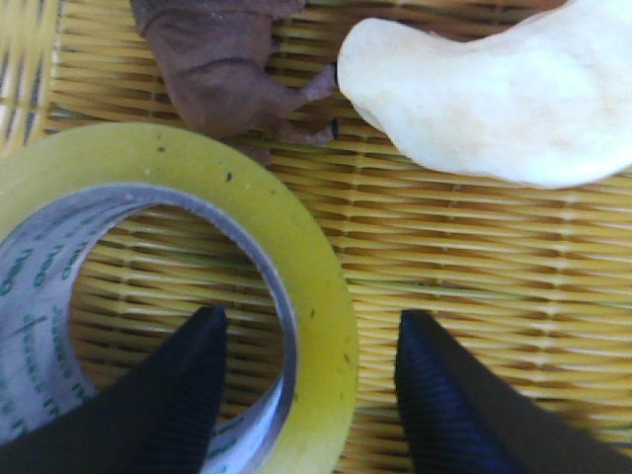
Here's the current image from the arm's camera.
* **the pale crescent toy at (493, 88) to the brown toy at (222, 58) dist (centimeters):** 8
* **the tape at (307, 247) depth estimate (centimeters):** 12
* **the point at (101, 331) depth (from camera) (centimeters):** 17
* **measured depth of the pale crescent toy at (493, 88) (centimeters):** 13
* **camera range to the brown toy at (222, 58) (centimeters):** 14
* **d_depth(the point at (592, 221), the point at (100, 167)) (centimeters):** 4
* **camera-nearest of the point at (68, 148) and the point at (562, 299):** point at (68, 148)
